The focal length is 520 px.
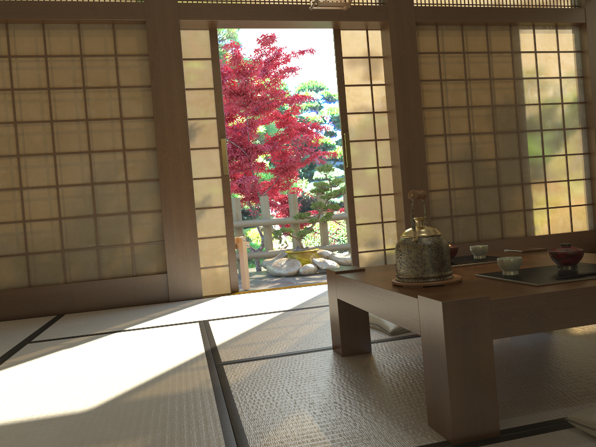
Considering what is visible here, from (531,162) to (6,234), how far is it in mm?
4591

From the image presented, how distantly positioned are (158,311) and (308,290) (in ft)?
3.81

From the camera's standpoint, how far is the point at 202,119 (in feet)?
14.2

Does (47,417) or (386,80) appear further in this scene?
(386,80)

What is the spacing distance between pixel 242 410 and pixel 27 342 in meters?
1.90

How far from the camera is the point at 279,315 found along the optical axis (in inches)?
123

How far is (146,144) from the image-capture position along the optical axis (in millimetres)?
4128

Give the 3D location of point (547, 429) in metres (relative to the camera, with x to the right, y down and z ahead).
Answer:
(0.63, 0.52, 1.29)

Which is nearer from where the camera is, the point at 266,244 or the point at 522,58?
the point at 522,58

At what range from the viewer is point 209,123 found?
435cm

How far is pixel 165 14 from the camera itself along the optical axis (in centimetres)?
408

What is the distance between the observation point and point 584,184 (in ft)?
16.6

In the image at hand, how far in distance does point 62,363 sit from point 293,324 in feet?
3.77

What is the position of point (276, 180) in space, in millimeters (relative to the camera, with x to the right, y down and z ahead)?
(-315, -635, 7662)

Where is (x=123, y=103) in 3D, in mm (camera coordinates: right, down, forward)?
(-1385, -951, 4086)

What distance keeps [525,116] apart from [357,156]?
1714 millimetres

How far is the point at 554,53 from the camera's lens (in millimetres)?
4992

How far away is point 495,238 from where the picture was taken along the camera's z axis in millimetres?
4830

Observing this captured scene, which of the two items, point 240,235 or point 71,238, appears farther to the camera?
point 240,235

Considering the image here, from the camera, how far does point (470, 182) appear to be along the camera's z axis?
4777 mm

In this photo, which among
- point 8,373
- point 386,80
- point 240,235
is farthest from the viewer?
point 240,235

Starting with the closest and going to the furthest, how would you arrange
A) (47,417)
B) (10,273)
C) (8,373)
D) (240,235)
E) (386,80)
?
(47,417), (8,373), (10,273), (386,80), (240,235)

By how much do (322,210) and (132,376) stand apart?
15.3ft
